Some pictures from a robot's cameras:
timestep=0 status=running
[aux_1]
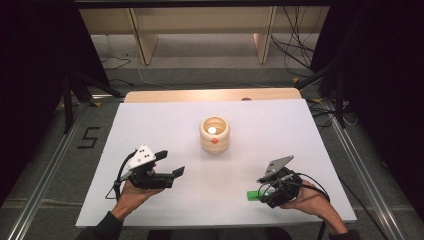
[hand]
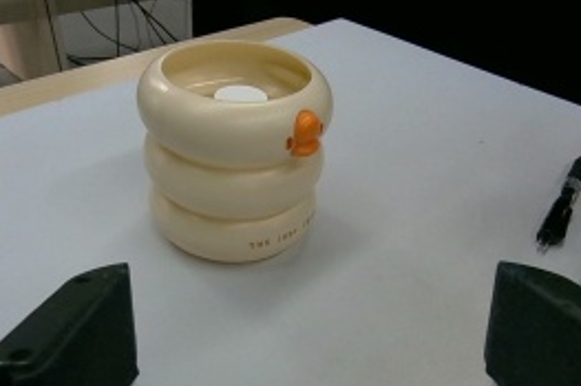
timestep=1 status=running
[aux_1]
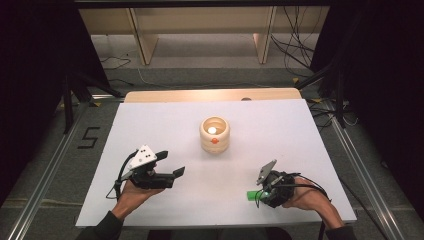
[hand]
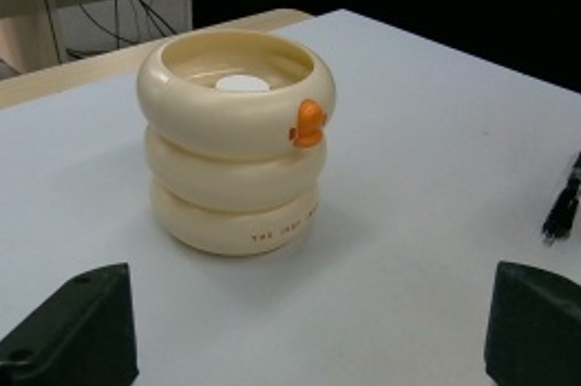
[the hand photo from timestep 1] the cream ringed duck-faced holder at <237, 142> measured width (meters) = 0.094
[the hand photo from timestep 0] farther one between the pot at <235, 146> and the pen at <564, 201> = pen
